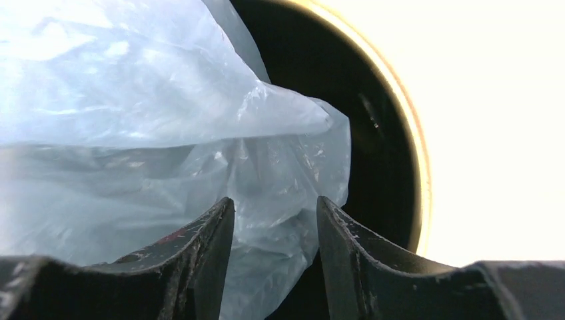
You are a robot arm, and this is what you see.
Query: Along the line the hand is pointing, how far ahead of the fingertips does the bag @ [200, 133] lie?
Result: 3.9 centimetres
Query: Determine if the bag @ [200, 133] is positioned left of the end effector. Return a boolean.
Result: True
